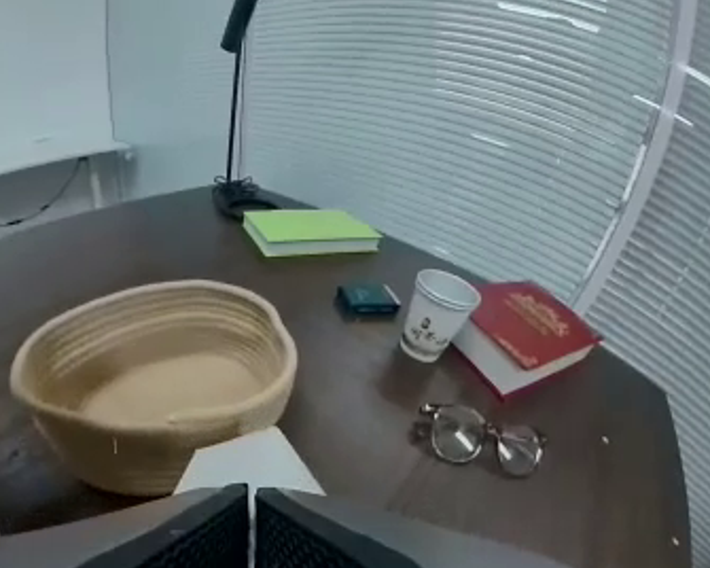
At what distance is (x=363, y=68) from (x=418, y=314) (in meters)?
0.691

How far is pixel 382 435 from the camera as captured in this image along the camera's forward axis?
285 mm

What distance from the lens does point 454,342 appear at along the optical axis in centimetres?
43.7

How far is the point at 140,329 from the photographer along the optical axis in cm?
23.8

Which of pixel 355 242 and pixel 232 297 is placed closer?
pixel 232 297

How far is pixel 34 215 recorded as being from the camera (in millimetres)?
1121

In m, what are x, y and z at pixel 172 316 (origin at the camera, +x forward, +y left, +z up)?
(0.256, 0.162, -0.027)

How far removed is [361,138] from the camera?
83.0 cm

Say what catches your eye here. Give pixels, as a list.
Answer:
- counter [592, 439]
- holder [130, 420]
- white tissue [246, 467]

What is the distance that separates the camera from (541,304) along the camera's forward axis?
0.524 metres

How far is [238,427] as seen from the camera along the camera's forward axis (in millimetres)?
169

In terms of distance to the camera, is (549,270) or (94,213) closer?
(94,213)

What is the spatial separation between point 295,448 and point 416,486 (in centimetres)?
10.9

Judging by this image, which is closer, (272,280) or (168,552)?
(168,552)

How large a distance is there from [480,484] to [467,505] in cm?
2.9

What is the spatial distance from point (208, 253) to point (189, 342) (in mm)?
267

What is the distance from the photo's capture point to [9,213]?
0.992m

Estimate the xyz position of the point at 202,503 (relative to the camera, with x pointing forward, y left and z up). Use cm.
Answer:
(7.9, 4.4, -6.9)
